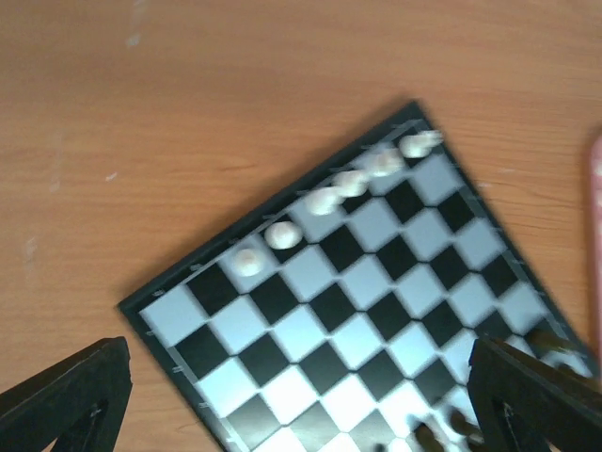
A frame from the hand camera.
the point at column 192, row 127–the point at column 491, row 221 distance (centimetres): 25.1
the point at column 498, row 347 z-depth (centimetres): 8.2
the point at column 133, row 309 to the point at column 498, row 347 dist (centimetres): 23.7
